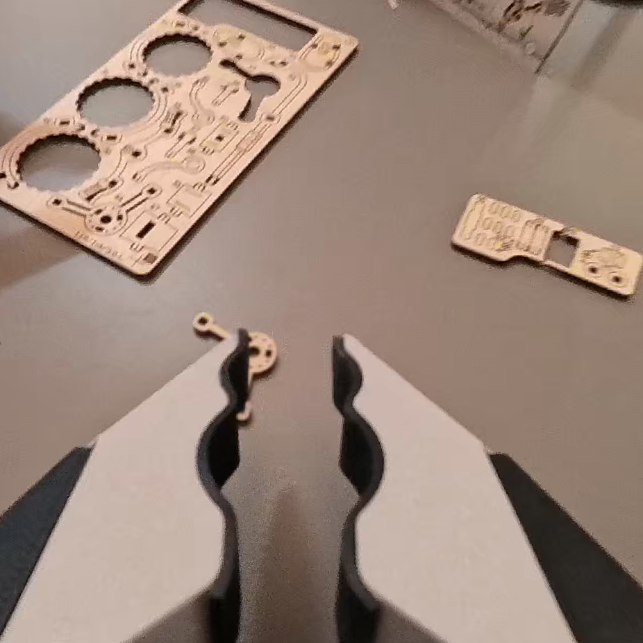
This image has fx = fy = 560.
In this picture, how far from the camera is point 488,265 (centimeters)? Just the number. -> 22.1
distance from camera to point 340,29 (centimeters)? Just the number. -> 29.8
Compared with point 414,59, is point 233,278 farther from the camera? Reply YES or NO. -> NO
